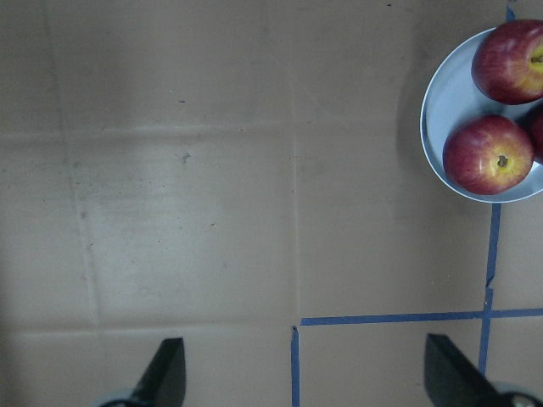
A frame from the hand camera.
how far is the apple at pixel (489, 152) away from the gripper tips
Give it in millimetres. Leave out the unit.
303
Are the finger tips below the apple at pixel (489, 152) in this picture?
yes
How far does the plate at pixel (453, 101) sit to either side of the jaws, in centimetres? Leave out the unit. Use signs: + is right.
17.8
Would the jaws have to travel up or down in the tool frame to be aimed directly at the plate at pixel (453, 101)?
up
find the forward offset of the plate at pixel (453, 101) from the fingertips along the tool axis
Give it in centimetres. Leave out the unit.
27.8
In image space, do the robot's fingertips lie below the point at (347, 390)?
no
